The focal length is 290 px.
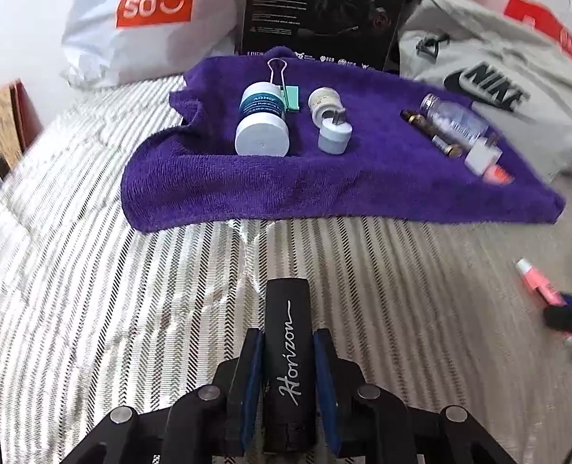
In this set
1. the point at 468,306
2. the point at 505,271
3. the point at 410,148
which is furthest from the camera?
the point at 410,148

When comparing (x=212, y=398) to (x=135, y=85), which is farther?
(x=135, y=85)

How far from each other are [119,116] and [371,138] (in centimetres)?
24.8

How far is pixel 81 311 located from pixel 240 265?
0.091 m

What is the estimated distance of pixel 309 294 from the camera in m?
0.131

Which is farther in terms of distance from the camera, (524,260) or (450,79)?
(450,79)

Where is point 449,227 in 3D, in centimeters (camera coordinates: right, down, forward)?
(11.9, -0.6, 18.9)

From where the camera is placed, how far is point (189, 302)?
5.17 inches

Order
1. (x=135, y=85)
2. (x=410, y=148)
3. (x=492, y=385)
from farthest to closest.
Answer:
(x=135, y=85), (x=410, y=148), (x=492, y=385)

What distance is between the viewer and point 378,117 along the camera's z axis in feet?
0.905

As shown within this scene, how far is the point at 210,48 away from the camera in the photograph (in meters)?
0.312

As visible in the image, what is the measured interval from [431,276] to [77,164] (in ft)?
0.911

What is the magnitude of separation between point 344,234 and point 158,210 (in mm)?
108

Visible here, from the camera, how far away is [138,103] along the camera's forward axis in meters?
0.265

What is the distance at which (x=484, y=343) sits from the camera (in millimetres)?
131

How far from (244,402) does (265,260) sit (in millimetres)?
87

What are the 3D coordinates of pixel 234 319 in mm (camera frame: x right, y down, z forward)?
(-24, 40, 129)

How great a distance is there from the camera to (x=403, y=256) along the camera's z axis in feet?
0.544

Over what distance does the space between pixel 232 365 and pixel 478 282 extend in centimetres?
16.3

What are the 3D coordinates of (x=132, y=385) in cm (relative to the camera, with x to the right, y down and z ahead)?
(-6.8, 6.5, 10.0)

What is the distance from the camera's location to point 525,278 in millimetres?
165

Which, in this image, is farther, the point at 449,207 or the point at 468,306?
the point at 449,207

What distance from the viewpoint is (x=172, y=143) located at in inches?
5.70
